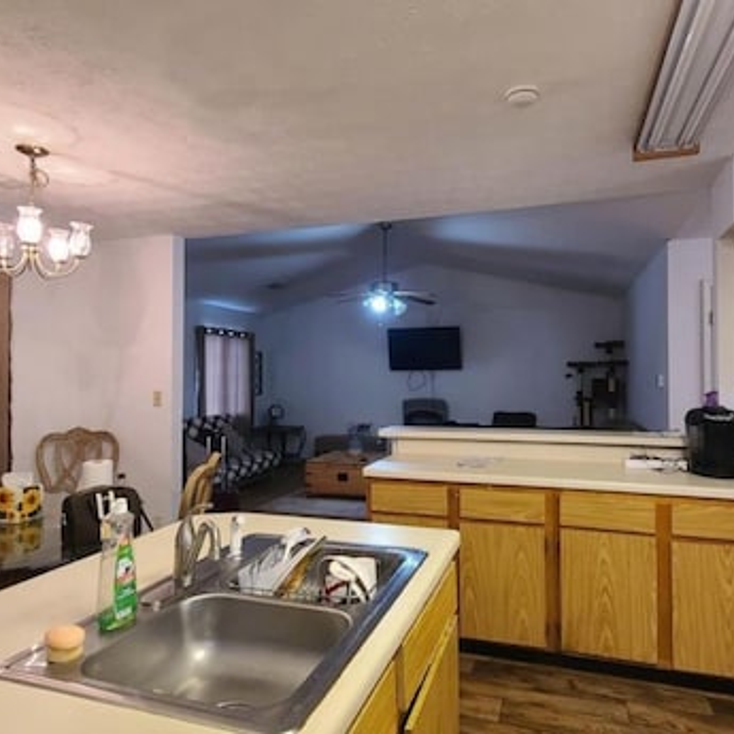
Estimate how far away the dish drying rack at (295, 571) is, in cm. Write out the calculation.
Edges: (238, 567), (378, 582)
Physical size: about 33.1 cm
Apparent size = sqrt((378 - 238)^2 + (582 - 567)^2) = 141 px
Focal length: about 550 px
Depth = focal length * physical size / apparent size = 550 * 33.1 / 141 = 129.1 cm
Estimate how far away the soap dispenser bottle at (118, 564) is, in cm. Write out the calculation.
Edges: (117, 497), (117, 630)
Physical size: about 25.9 cm
Apparent size = 630 - 497 = 133 px
Depth = focal length * physical size / apparent size = 550 * 25.9 / 133 = 107.1 cm
